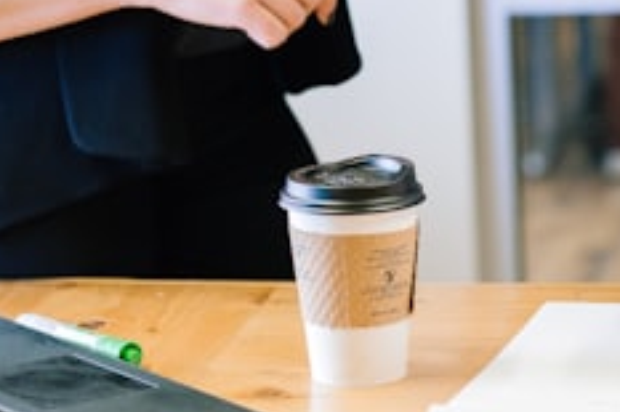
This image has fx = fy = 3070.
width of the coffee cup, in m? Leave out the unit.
0.08

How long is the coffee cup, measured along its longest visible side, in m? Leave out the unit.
0.14

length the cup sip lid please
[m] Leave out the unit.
0.09

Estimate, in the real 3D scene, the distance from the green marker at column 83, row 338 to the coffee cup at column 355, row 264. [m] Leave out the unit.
0.21

